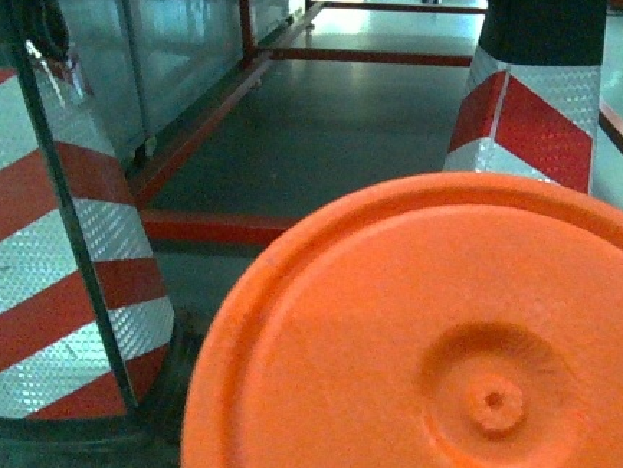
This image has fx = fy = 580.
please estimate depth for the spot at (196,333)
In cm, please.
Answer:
90.0 cm
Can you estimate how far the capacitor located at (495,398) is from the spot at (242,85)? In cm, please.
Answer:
192.4 cm
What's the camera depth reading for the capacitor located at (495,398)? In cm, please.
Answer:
6.8 cm
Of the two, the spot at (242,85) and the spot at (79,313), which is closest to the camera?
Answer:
the spot at (79,313)
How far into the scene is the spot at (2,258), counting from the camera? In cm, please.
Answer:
63.5 cm
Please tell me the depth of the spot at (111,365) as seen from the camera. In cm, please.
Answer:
69.1 cm
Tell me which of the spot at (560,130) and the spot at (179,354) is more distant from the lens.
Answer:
the spot at (179,354)
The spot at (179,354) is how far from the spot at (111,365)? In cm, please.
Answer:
17.3 cm
